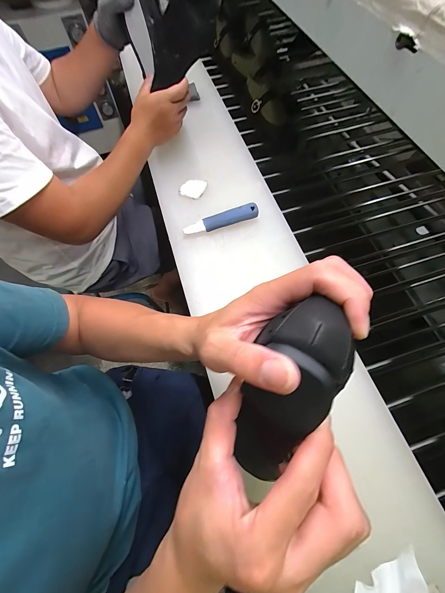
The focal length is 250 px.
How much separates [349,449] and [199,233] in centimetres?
44.1

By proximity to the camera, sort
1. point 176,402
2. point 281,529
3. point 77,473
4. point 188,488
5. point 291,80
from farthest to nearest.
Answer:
point 291,80 > point 176,402 > point 77,473 > point 188,488 > point 281,529

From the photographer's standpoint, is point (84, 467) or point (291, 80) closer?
point (84, 467)

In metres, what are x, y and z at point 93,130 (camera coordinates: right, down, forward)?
(-0.748, -0.962, 1.474)

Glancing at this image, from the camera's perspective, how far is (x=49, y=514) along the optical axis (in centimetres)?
23.1

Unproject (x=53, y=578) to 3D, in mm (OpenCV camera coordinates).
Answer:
(-143, 240, 216)

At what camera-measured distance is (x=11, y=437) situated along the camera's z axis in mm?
218

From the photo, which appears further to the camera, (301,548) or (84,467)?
(84,467)

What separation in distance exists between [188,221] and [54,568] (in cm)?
49.6

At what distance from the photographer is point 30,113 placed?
0.437m

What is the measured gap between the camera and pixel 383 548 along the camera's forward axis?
0.304 meters

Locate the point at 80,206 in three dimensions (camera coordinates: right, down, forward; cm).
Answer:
(-24.8, -15.7, 44.4)

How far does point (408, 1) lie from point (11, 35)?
2.513 ft

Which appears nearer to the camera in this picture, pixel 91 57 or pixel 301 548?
pixel 301 548

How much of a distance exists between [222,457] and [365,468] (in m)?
0.288

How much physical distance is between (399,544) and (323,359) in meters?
0.343

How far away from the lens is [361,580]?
294mm

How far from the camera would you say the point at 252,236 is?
523mm

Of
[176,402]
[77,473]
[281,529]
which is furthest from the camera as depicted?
[176,402]

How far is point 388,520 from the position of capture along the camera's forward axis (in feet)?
1.050

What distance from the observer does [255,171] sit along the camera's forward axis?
59.0 centimetres

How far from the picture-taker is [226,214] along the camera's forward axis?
51.4cm
